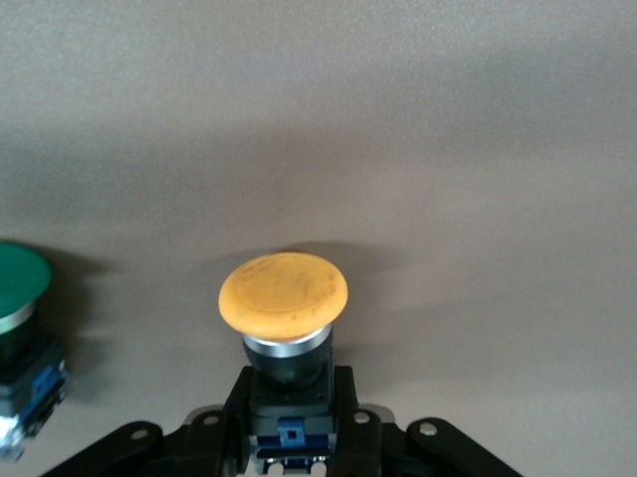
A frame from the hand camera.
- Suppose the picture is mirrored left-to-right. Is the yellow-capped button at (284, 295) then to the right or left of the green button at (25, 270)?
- left
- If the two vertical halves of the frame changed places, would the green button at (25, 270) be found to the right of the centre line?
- yes
